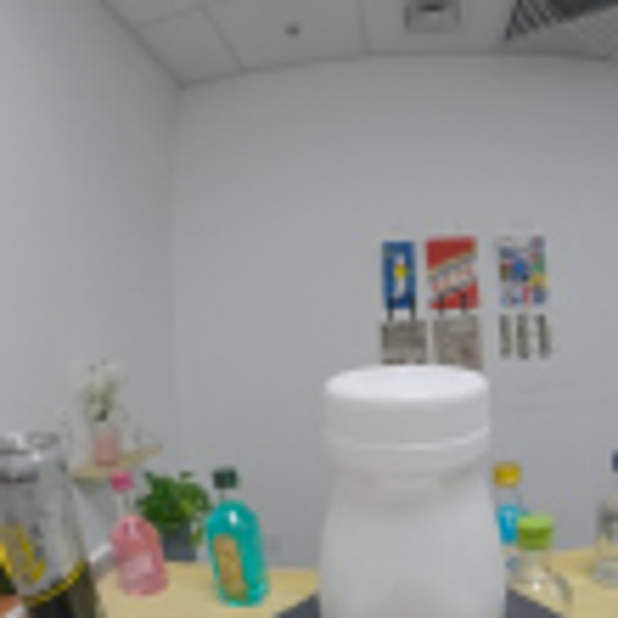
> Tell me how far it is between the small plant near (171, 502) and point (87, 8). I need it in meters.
1.72 metres
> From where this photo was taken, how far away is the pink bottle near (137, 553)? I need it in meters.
0.32 metres
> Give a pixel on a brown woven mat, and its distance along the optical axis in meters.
I can't spot any brown woven mat.
